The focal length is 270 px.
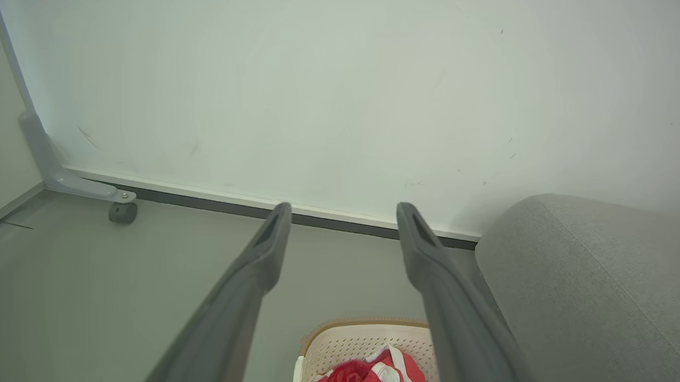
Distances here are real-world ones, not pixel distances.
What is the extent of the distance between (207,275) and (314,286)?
0.249 metres

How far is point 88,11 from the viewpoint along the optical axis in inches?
19.15

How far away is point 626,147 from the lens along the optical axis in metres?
0.667

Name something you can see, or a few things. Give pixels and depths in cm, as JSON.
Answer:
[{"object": "clothing", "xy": [373, 370], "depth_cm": 42.6}]

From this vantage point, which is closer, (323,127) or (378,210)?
(323,127)

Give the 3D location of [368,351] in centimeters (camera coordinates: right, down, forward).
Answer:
(5.6, 30.6, 48.7)

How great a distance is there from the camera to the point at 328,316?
588mm

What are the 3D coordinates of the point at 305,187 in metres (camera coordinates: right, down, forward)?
(-0.093, -0.010, 0.715)

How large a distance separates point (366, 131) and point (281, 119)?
199mm

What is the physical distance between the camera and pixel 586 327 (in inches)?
15.58

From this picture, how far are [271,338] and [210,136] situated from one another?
0.476 meters

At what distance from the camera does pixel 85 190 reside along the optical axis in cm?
60.2

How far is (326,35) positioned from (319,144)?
0.230 meters

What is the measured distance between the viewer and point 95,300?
1.608ft

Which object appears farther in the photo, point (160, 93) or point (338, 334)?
point (160, 93)

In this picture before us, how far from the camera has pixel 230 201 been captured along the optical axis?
0.717 metres

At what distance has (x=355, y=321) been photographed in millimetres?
438

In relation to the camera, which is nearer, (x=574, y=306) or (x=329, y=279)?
(x=574, y=306)
